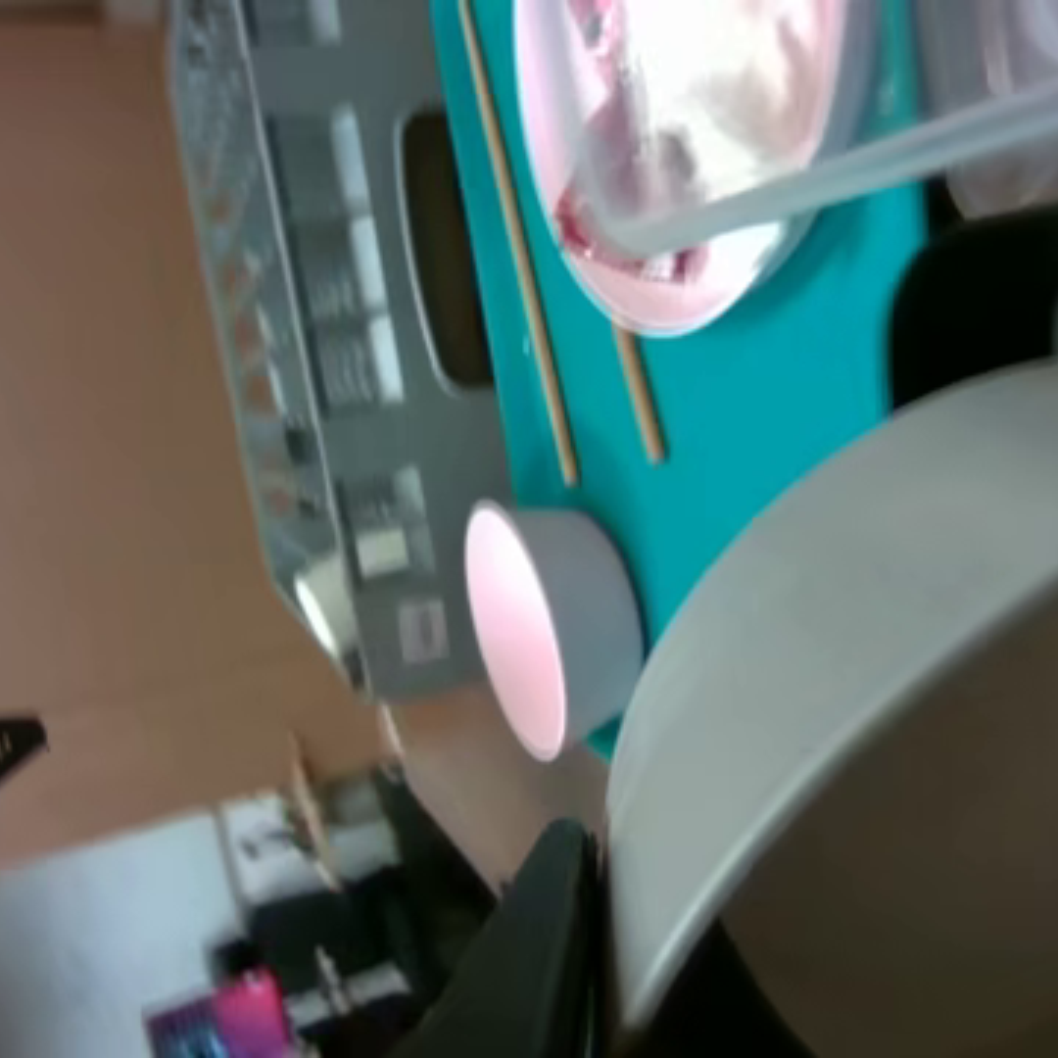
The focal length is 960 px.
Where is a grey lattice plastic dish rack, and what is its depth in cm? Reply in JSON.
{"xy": [301, 77], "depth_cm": 47.9}
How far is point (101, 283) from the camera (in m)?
0.921
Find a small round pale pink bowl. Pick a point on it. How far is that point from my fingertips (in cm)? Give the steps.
Where the fingertips would meet: pixel (600, 875), depth ≈ 9.5 cm
Small round pale pink bowl: pixel (548, 586), depth ≈ 39.5 cm
Forward = object depth - fingertip depth = 39.5 - 9.5 = 30.0 cm
Right of the fingertips ≈ -2.2 cm
Down from the fingertips ≈ -1.0 cm
Distance = sqrt(forward^2 + right^2 + down^2) = sqrt(30.0^2 + (-2.2)^2 + (-1.0)^2) = 30.1 cm
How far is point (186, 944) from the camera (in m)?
3.394
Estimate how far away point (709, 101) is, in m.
0.287
